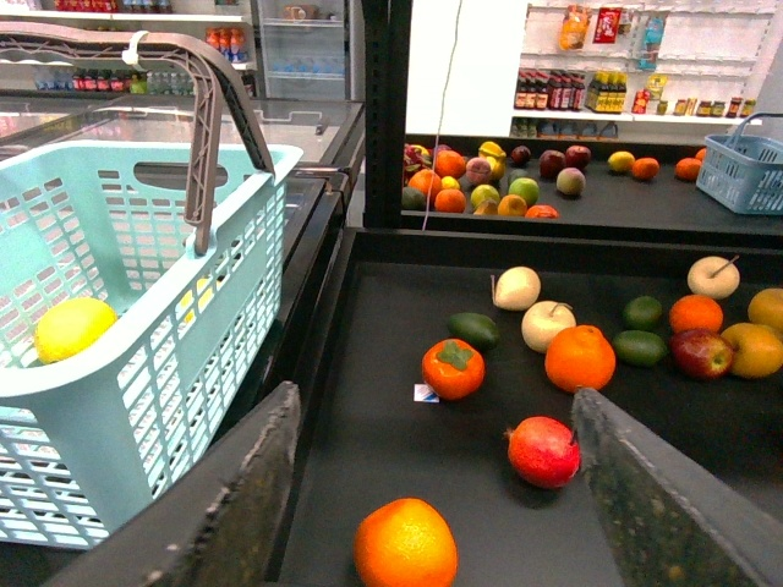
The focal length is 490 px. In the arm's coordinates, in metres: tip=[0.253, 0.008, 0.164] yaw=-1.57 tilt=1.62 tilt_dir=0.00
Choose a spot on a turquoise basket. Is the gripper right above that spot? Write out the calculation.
Turquoise basket: at (184, 354)
Where the gripper would land: below the picture
Error right in the picture ≈ -0.137 m
Error up in the picture ≈ 0.183 m
Picture right, in the arm's axes = (cos(yaw), sin(yaw)) = (cos(-1.57), sin(-1.57)) = (0.001, -1.000)
Picture up, in the arm's axes = (-sin(yaw), cos(yaw)) = (1.000, 0.001)
Move = error right × picture right + error up × picture up = -0.137 × (0.001, -1.000) + 0.183 × (1.000, 0.001) = (0.183, 0.137) m
Target = tip + move = (0.253, 0.008) + (0.183, 0.137) = (0.436, 0.145) m
Distance to move = √(0.183² + 0.137²) = 0.229 m
Lined up (within 0.02 m)? 0.229 ≥ 0.02, so no
